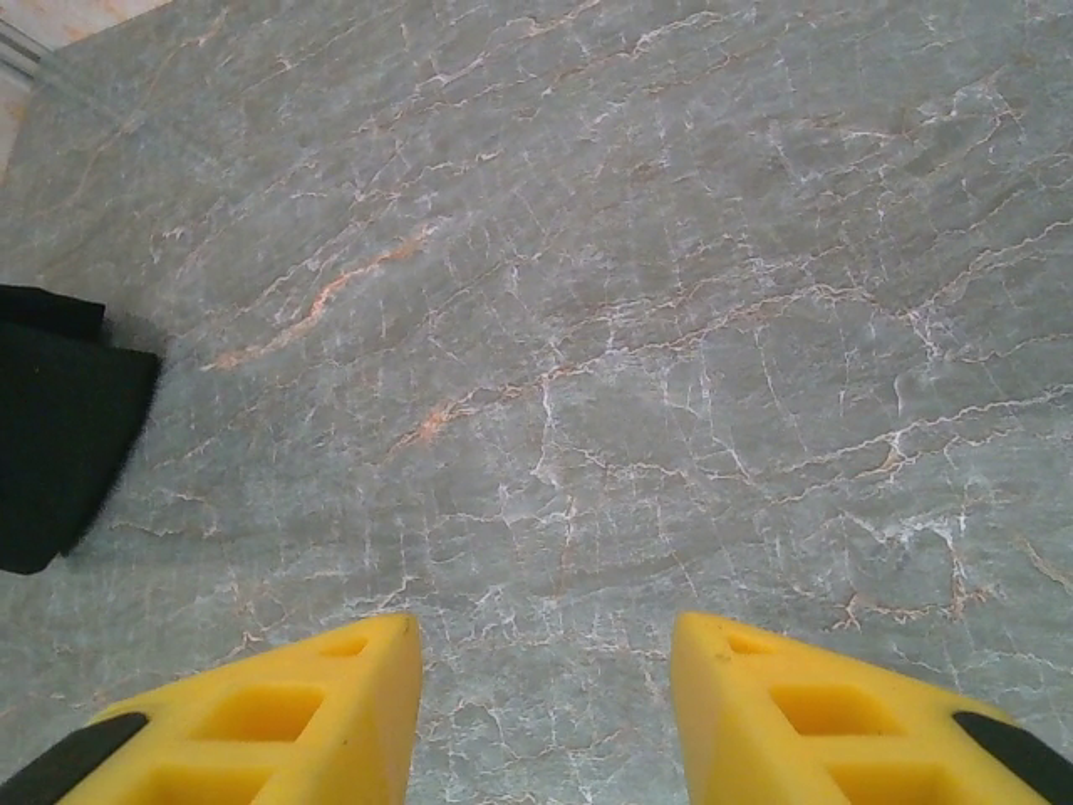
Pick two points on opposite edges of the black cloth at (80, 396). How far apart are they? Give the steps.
True size ≈ 16.2 cm
Edge pixels: (80, 301), (80, 539)
Size in pixels = 539 − 301 = 238 px
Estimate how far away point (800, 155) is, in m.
0.261
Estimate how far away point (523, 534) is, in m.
0.278
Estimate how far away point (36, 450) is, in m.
0.403
